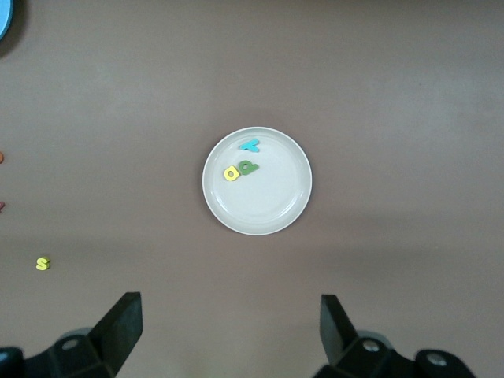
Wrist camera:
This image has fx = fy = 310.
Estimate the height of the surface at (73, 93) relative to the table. Around 0 mm
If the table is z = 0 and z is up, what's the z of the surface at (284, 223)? Around 17 mm
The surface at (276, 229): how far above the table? Around 18 mm
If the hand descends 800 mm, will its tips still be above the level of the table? No
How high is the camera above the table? Around 573 mm
